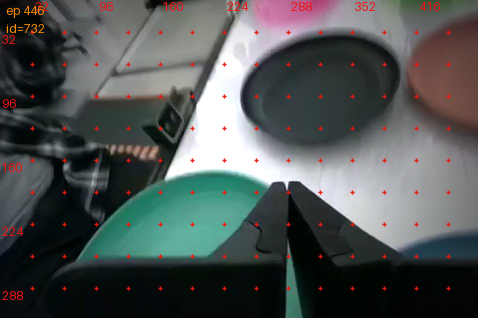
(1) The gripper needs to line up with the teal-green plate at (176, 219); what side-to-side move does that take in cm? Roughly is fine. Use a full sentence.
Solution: To be in line with the teal-green plate at (176, 219), the fingertips should slide 10 cm to the left.
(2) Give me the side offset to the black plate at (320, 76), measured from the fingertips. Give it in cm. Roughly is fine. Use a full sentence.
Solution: The lateral move that lines the hand up with the black plate at (320, 76) is 8 cm to the right.
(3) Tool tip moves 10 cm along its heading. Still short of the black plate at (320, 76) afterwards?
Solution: yes
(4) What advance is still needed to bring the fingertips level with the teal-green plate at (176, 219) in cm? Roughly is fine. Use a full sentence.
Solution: Along where the gripper points, the separation between its tips and the teal-green plate at (176, 219) is 20 cm.
